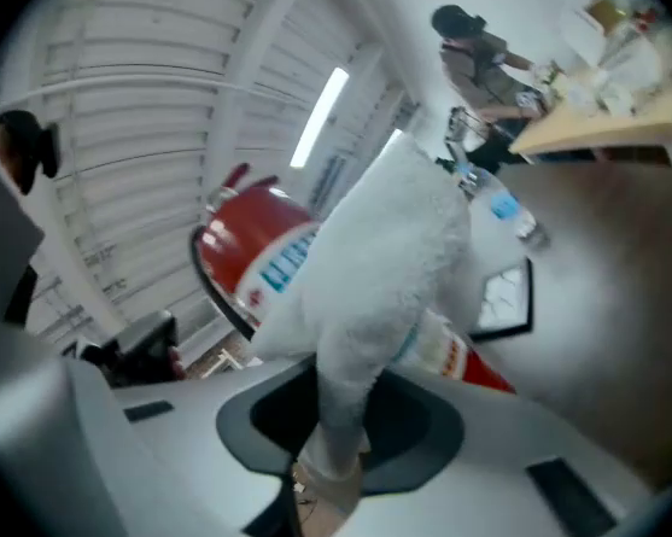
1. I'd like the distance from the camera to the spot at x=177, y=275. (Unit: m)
Approximately 2.34m.
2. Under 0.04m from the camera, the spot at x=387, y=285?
no
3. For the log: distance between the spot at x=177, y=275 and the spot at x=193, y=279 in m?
The distance is about 0.37m.
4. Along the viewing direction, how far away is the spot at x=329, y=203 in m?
Roughly 4.36m.
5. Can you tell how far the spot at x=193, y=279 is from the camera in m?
About 2.70m.
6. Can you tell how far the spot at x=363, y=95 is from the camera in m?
Maybe 2.66m.
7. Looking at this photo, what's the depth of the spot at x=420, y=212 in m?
Roughly 0.07m from the viewpoint.
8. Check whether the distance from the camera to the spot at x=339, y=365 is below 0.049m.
no
